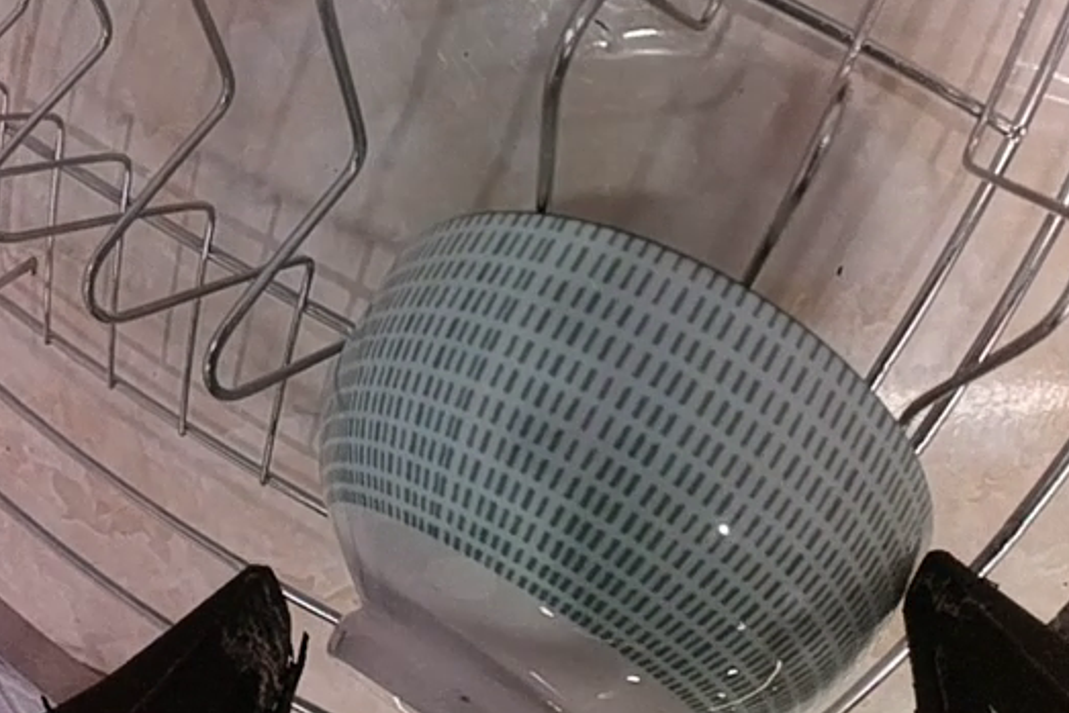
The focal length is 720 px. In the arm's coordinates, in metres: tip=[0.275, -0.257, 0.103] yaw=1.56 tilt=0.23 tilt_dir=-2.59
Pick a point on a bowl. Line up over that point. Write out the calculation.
Bowl: pixel (628, 513)
Spot straight below the gripper: (595, 607)
Error right in the picture ≈ 0.005 m
Error up in the picture ≈ 0.024 m
Picture right, in the arm's axes = (cos(yaw), sin(yaw)) = (cos(1.56), sin(1.56)) = (0.011, 1.000)
Picture up, in the arm's axes = (-sin(yaw), cos(yaw)) = (-1.000, 0.011)
Move = error right * picture right + error up * picture up = 0.005 * (0.011, 1.000) + 0.024 * (-1.000, 0.011) = (-0.024, 0.005) m
New position = tip + move = (0.275, -0.257) + (-0.024, 0.005) = (0.251, -0.252) m
Distance to move = sqrt((-0.024)^2 + 0.005^2) = 0.025 m
Lined up before moving (within 0.02 m)? 0.025 >= 0.02, so no
